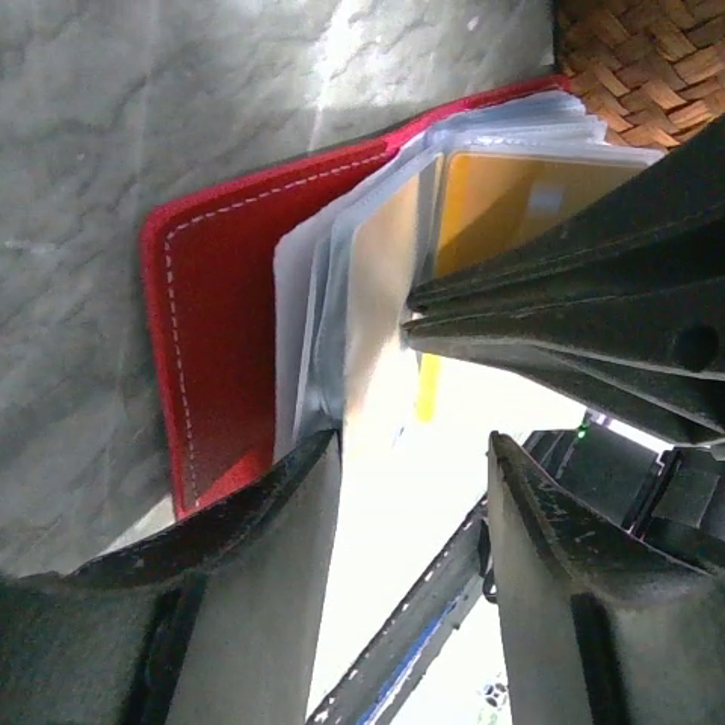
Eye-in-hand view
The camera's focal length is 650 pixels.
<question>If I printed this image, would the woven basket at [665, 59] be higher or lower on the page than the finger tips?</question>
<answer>Higher</answer>
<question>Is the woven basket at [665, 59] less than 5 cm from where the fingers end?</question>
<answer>No</answer>
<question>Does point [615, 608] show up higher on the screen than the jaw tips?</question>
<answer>No</answer>
